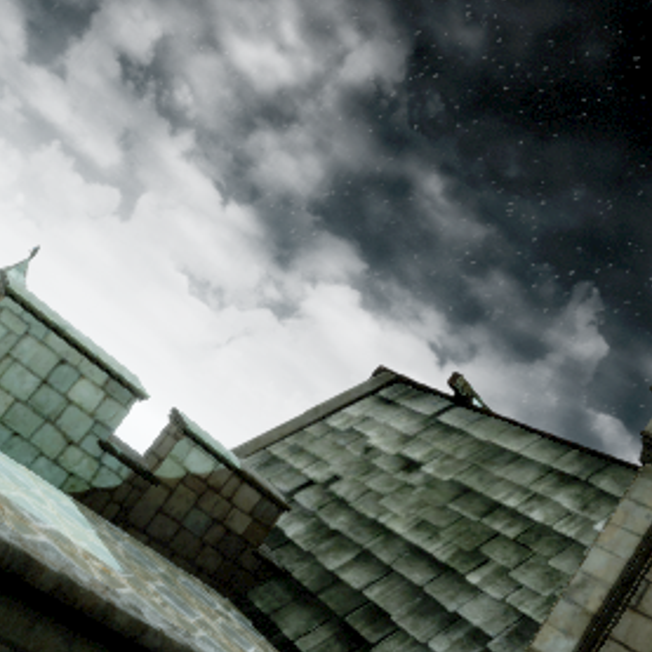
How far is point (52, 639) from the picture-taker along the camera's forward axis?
5.72 m

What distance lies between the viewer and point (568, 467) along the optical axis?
13.2 m

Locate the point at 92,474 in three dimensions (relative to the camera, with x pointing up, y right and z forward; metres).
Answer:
(-1.97, -3.11, 9.64)

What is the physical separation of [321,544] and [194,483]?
2781mm

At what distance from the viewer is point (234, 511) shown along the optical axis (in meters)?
11.1

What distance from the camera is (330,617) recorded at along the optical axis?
10.7 m

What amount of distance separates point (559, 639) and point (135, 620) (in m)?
4.25

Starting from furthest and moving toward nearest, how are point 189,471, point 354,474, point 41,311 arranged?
1. point 354,474
2. point 189,471
3. point 41,311

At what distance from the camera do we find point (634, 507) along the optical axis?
8134mm

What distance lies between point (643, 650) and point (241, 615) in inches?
216

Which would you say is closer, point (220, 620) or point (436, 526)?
point (220, 620)

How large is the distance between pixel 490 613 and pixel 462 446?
4.32 meters

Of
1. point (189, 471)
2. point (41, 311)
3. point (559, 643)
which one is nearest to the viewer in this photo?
point (559, 643)

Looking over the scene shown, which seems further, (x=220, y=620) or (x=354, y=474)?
(x=354, y=474)

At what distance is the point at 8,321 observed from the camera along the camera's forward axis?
28.3ft

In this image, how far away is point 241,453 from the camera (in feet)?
50.8

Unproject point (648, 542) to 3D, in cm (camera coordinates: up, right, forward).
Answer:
(-217, 315, 791)

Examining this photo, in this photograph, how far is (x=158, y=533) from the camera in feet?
34.1

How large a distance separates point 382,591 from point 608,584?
402 centimetres

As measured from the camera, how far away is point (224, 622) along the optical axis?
30.4ft

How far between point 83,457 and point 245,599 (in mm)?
3588

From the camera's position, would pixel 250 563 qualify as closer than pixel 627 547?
No

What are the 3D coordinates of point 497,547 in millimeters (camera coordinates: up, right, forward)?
(-3305, 2479, 11549)
